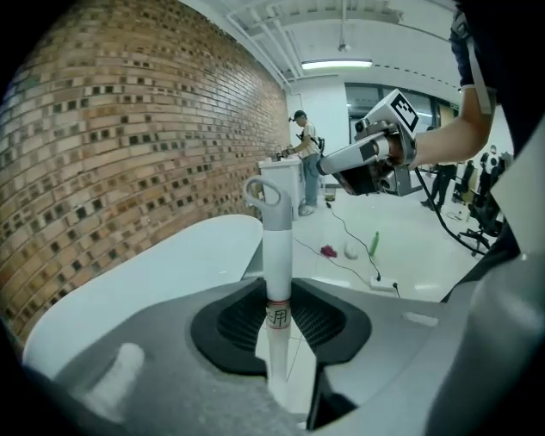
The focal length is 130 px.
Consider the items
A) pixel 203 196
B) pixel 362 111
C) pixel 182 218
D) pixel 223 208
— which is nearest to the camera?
pixel 182 218

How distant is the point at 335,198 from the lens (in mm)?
2362

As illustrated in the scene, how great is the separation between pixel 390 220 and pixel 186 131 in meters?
2.375

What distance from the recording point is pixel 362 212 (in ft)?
5.635

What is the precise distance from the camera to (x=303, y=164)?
5.888ft

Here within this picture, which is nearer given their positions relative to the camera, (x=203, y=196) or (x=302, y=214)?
(x=203, y=196)

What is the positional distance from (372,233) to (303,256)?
0.858 metres

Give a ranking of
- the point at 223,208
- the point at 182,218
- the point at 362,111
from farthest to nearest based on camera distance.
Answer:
1. the point at 362,111
2. the point at 223,208
3. the point at 182,218

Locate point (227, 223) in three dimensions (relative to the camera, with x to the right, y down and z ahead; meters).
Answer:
(-0.311, 0.040, 0.879)

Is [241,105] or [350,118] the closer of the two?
[241,105]

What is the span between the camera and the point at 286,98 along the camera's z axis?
7.964 feet

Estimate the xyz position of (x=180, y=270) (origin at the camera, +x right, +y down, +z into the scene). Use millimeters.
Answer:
(-528, 305, 633)

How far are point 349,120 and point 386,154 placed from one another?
11.896 feet

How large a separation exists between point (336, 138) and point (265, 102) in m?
1.807

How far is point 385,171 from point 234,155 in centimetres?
128.0

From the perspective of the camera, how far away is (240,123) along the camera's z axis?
1.184 metres

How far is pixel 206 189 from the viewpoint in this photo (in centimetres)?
92.8

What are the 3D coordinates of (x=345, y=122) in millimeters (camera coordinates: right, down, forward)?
(1615, -2116, 2248)

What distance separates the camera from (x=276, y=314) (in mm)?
100

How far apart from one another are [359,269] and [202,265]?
114.0 cm

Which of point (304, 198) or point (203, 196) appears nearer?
point (203, 196)

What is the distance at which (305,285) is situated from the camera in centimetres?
9.3

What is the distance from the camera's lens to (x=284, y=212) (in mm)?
98
